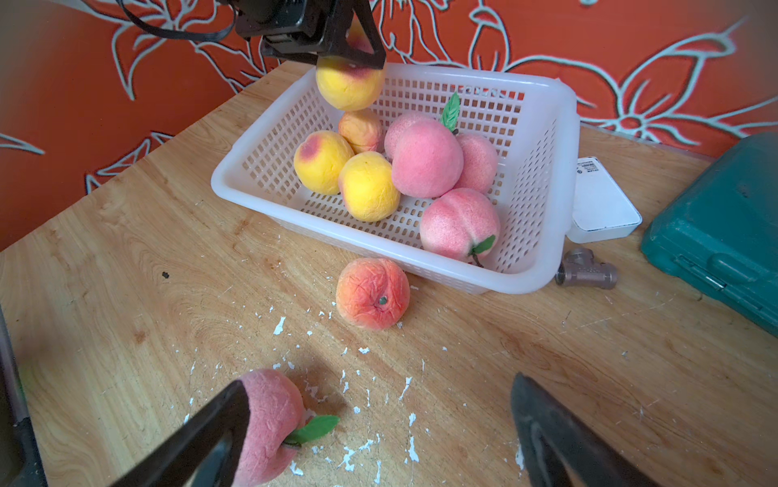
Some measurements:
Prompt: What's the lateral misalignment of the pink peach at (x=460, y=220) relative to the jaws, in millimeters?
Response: right: 74mm

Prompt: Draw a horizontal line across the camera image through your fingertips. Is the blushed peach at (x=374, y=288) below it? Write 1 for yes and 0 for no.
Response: 0

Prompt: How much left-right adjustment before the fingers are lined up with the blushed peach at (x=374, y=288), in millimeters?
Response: left: 8mm

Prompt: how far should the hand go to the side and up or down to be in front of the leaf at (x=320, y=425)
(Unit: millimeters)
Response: left: 52mm / down: 146mm

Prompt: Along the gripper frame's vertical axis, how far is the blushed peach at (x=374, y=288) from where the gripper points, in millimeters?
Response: down: 60mm

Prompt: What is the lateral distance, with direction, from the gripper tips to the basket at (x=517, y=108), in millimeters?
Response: right: 167mm

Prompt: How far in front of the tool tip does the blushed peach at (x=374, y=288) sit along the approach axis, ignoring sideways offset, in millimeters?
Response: 139mm

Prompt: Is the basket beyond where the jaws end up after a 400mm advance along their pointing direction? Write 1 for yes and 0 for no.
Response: 0

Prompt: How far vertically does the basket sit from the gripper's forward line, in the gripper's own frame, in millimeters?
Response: up: 70mm

